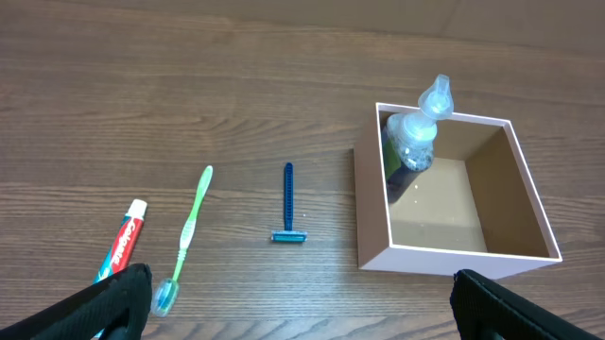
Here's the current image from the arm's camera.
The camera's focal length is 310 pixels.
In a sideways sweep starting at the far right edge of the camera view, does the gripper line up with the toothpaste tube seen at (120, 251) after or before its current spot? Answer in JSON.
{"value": "after"}

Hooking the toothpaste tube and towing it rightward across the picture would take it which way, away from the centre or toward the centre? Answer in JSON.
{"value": "toward the centre"}

